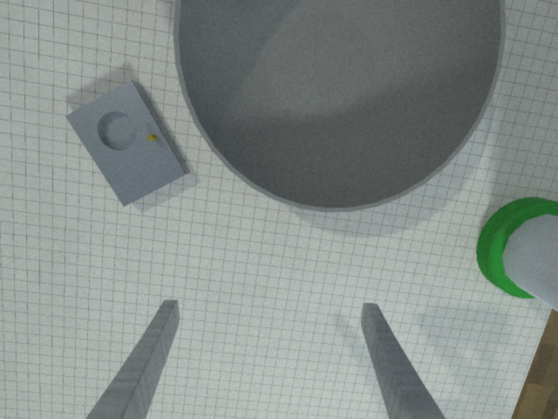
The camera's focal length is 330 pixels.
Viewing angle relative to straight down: 14 degrees
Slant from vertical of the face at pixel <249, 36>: 53 degrees
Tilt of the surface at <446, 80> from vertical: 34 degrees
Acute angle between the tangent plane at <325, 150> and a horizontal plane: 37 degrees
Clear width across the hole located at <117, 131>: 3 centimeters
